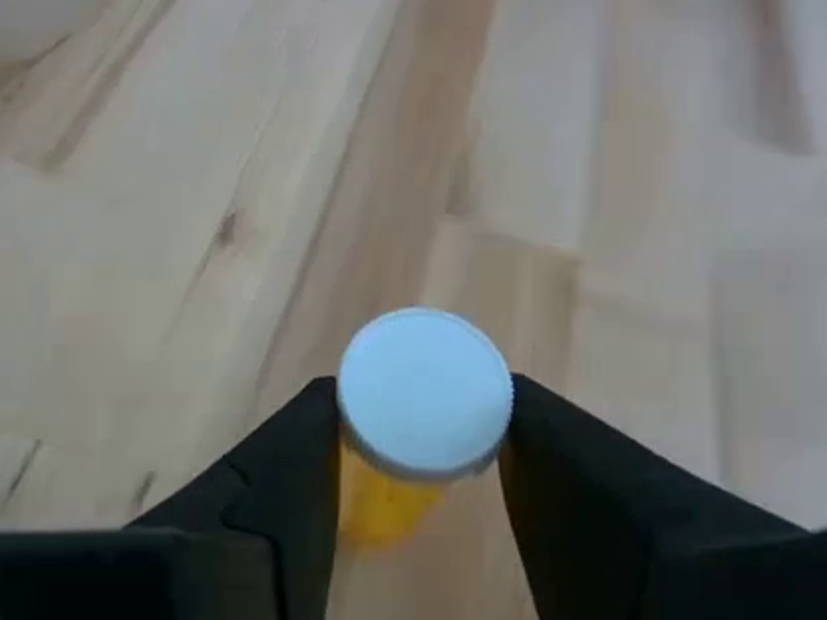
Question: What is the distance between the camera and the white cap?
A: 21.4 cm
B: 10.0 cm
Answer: B

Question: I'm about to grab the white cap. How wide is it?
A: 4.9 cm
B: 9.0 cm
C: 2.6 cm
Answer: C

